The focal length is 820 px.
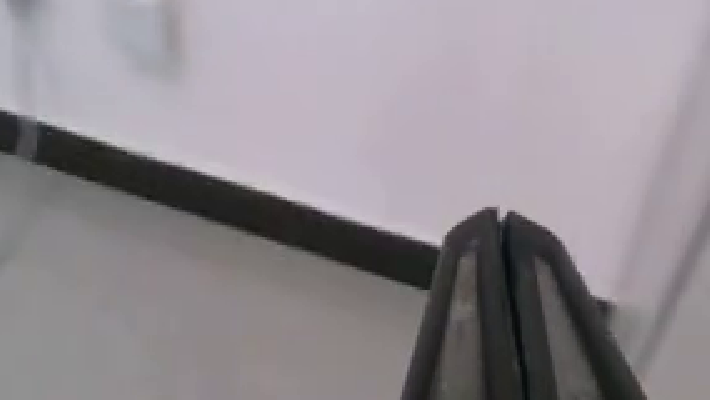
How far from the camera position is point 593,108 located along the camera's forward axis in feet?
2.018

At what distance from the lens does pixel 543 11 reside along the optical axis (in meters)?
0.590

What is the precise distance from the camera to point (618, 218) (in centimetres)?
65.9

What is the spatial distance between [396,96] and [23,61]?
0.343m

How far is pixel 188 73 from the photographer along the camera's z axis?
0.722 m

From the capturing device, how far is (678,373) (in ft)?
1.428

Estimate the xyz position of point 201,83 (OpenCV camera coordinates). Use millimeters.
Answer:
(-128, -98, 722)

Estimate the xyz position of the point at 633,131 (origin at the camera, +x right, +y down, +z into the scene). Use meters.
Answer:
(0.213, -0.053, 0.613)

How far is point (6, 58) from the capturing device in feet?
2.547

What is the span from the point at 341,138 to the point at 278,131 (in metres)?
0.056

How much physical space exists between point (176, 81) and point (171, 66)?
1.3cm

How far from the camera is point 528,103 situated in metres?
0.631

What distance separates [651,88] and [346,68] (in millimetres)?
237

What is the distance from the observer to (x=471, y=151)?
669mm

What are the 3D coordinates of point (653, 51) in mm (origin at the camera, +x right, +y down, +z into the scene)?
(214, -107, 577)

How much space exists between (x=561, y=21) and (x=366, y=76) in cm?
16.2

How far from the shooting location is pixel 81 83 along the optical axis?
0.757 metres
